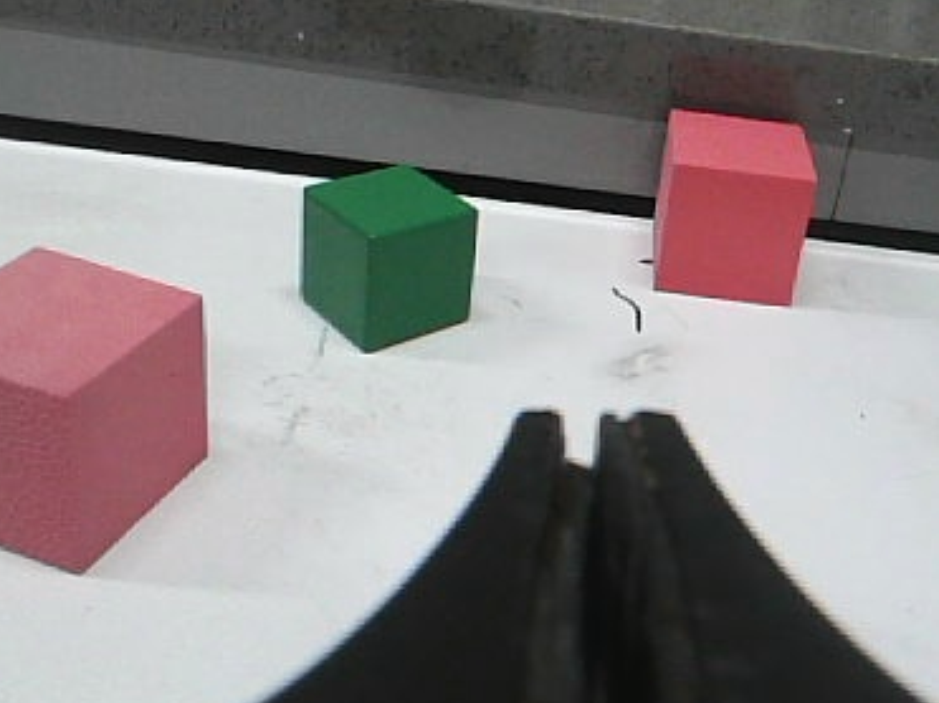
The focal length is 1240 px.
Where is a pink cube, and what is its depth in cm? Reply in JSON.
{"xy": [51, 403], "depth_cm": 31.7}
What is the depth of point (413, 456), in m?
0.406
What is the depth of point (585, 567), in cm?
10.8
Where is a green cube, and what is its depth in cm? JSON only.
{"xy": [388, 254], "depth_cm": 44.3}
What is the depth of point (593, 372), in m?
0.463
